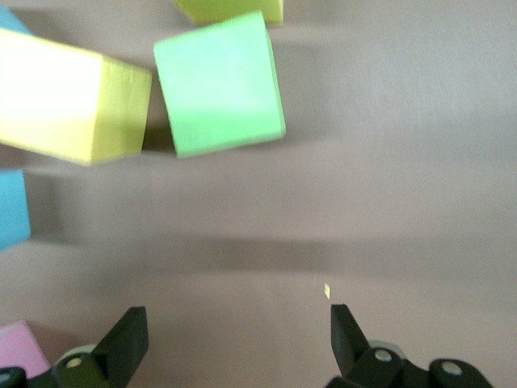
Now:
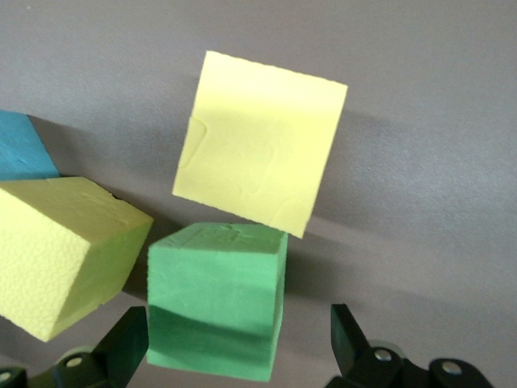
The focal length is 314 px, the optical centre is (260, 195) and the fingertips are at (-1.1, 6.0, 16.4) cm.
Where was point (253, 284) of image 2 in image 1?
[247, 45]
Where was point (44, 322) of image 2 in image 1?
[82, 146]
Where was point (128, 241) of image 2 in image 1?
[134, 83]
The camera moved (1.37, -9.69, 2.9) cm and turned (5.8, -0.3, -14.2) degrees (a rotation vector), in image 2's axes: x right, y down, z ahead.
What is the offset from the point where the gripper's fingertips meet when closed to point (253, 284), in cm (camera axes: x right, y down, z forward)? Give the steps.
Same point in image 1: (247, 45)
Lens distortion: small
With the camera's turn undone = (247, 45) rotated by (-5.8, 0.3, 14.2) degrees = (281, 84)
Parallax in y = 84 - 284 = -200 px
Pixels from centre = 84 - 195 = -111 px
Depth = (focal length * move down - pixels from centre * move ahead) / parallax = (314 * (-9.69) - (-111) * 2.9) / (-200) = (-3042.66 - (-321.9)) / (-200) = -2720.76 / (-200) = 13.6 cm
Right of the camera = (x - centre x) * depth / focal length = (253 - 260) * 13.6 / 314 = -0.3 cm
Down from the camera = (y - centre y) * depth / focal length = (284 - 195) * 13.6 / 314 = 3.9 cm
From the fingertips = (right, down, depth) - fingertips = (-0.3, 3.9, 13.6) - (-1.1, 6.0, 16.4) = (0.8, -2.1, -2.8) cm
Between the fingers? no
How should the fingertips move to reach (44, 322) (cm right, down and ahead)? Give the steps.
Same point in image 1: (82, 146)
Lens distortion: small
With the camera's turn undone = (82, 146) rotated by (-5.8, 0.3, 14.2) degrees = (100, 137)
Parallax in y = 137 - 322 = -185 px
Pixels from centre = 137 - 195 = -58 px
Depth = (focal length * move down - pixels from centre * move ahead) / parallax = (314 * (-9.69) - (-58) * 2.9) / (-185) = (-3042.66 - (-168.2)) / (-185) = -2874.46 / (-185) = 15.5 cm
Right of the camera: about -10.8 cm
Down from the camera: about 6.4 cm
From the fingertips = (right, down, depth) - fingertips = (-10.8, 6.4, 15.5) - (-1.1, 6.0, 16.4) = (-9.7, 0.4, -0.9) cm
Between the fingers? no
